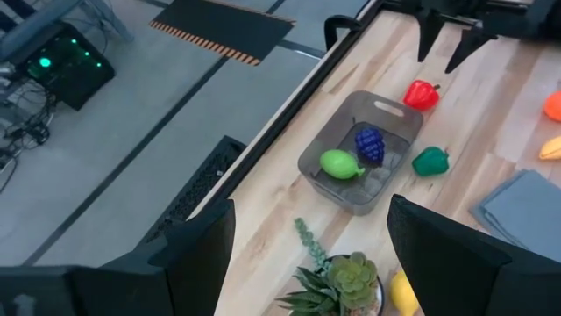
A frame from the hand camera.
Counting items across the picture from one side, which side, left or right, should you count from for the potted plant to be counted before the dark green pepper seen at column 431, row 165?
Answer: left
If a vertical line swept across the image from right to left, which would it hit last: the light green fruit seen at column 337, row 162 or the dark green pepper seen at column 431, row 165?
Answer: the light green fruit
